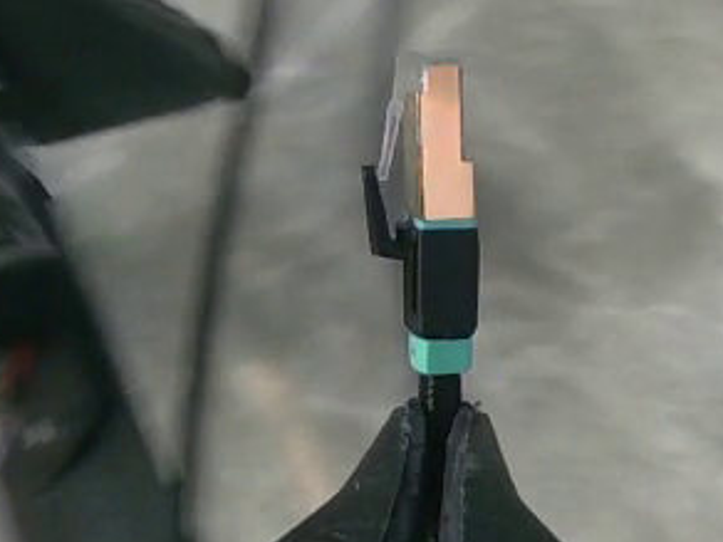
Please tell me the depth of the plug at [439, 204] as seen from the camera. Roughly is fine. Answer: 13 cm.
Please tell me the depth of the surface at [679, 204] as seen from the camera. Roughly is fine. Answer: 23 cm.
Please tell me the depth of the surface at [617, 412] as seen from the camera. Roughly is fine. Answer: 24 cm.
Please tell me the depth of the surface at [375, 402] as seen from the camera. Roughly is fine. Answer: 31 cm.
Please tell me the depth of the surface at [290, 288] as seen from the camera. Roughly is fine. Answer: 34 cm.
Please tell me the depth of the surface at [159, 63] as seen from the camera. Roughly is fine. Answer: 21 cm.
